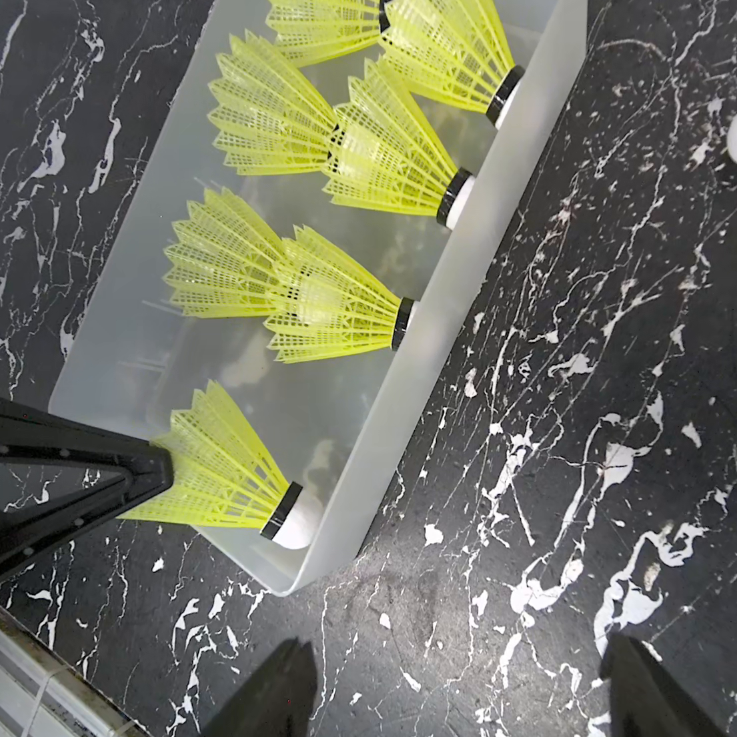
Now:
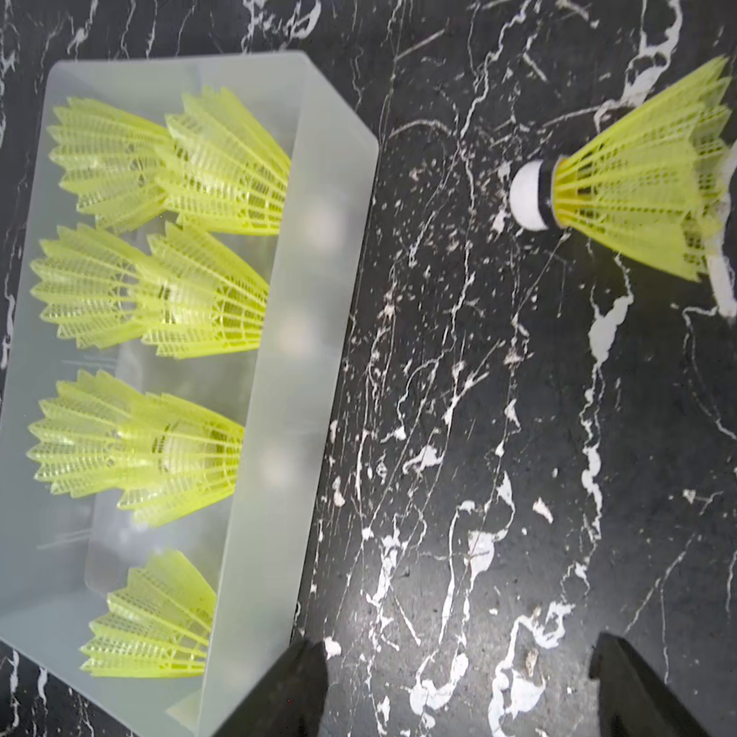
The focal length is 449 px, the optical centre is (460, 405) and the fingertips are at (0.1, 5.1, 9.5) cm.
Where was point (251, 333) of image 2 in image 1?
[426, 204]
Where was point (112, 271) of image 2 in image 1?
[292, 93]
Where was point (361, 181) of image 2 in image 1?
[566, 83]
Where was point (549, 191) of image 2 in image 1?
out of view
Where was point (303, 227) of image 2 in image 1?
[523, 112]
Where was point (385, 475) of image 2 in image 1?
[527, 374]
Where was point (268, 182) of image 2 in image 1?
[481, 58]
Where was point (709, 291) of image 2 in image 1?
out of view
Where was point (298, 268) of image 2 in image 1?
[508, 151]
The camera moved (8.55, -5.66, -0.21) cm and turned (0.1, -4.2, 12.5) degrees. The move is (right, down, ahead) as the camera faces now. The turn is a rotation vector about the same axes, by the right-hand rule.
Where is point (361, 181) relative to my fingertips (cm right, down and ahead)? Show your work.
Match in image 1: (566, 83)
Lens distortion: small
Corrected for the turn = (566, 83) rotated by (-0.1, 4.2, -12.5) degrees = (527, 60)
Shift in x = 527 - 361 = 166 px
Pixels from centre = 527 - 460 = 67 px
Depth = (focal length * move right - pixels from centre * move ahead) / shift = (449 * 8.55 - 67 * (-0.21)) / 166 = (3838.95 - (-14.07)) / 166 = 3853.02 / 166 = 23.2 cm
Right of the camera ≈ -5.1 cm
Down from the camera ≈ -10.9 cm
From the fingertips = (right, down, depth) - fingertips = (-5.1, -10.9, 23.2) - (0.1, 5.1, 9.5) = (-5.2, -16.0, 13.7) cm
Between the fingers? no
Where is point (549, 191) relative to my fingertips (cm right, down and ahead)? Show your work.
Match in image 1: out of view, so can't triangulate
Estimated depth ≈ 17.5 cm
Right of the camera ≈ 3.5 cm
Down from the camera ≈ -7.8 cm
From the fingertips = (right, down, depth) - fingertips = (3.5, -7.8, 17.5) - (0.1, 5.1, 9.5) = (3.4, -12.9, 8.0) cm
Between the fingers? no
